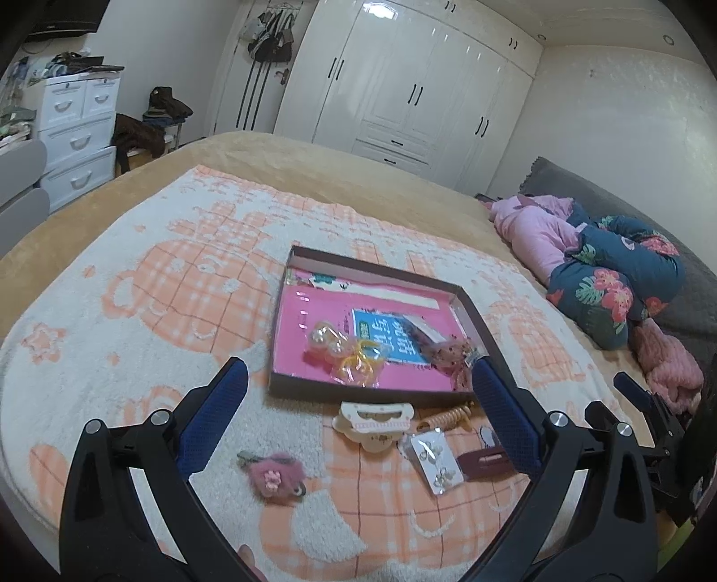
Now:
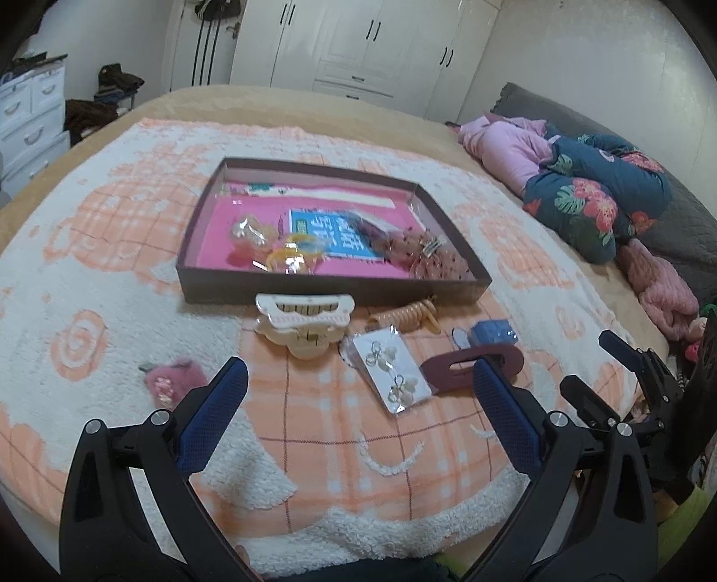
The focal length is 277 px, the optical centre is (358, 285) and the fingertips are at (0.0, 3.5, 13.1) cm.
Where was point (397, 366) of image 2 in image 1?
[441, 460]
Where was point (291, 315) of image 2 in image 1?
[368, 422]
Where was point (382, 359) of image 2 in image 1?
[431, 454]
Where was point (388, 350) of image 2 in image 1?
[436, 449]
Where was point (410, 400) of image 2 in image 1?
[448, 485]
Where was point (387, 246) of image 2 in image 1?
[435, 354]
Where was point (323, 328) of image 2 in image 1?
[392, 433]
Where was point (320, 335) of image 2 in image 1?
[388, 436]
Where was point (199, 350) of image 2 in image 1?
[287, 442]
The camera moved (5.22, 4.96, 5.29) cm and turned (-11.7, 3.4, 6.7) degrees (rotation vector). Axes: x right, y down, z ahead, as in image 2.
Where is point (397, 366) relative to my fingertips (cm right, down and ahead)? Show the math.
Match in image 1: (441, 460)
Lens distortion: too large to triangulate
Estimated depth ≈ 19.5 cm
Right of the camera ≈ 2.9 cm
Down from the camera ≈ 6.0 cm
Offset = (right, down, depth) - fingertips = (2.9, 6.0, 19.5) - (0.0, 3.5, 13.1) = (2.9, 2.5, 6.4) cm
Between the fingers? no
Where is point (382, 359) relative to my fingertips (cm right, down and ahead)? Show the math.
Match in image 1: (431, 454)
Lens distortion: too large to triangulate
Estimated depth ≈ 19.5 cm
Right of the camera ≈ 1.8 cm
Down from the camera ≈ 5.4 cm
Offset = (right, down, depth) - fingertips = (1.8, 5.4, 19.5) - (0.0, 3.5, 13.1) = (1.8, 1.9, 6.4) cm
Between the fingers? no
